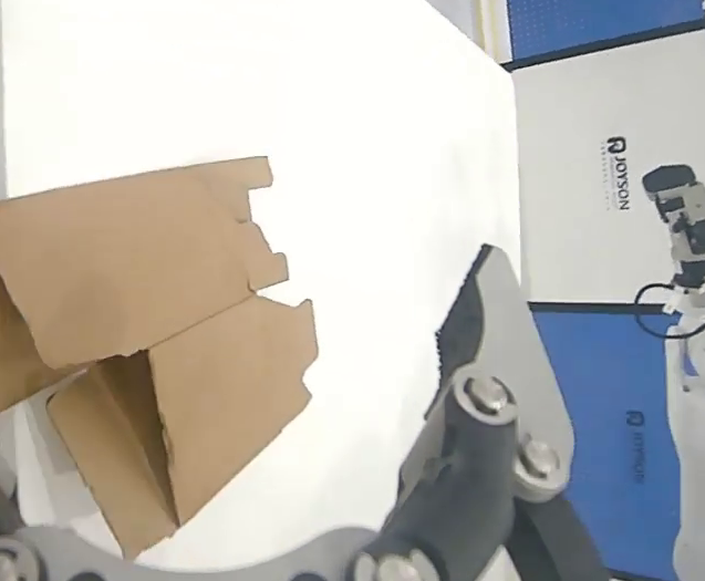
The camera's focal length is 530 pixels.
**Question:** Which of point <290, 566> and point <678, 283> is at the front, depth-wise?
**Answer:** Point <290, 566>.

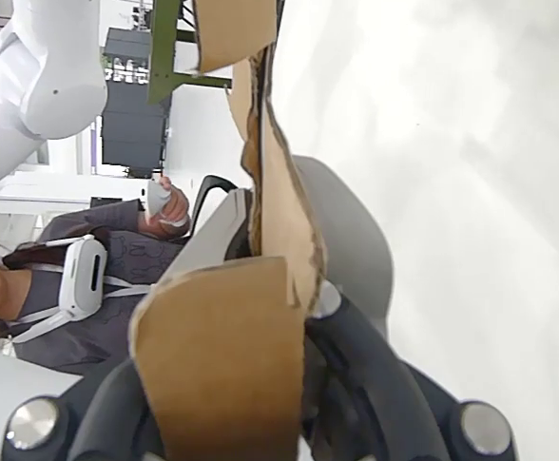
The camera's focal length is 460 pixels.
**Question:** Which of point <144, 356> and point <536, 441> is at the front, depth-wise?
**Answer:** Point <144, 356>.

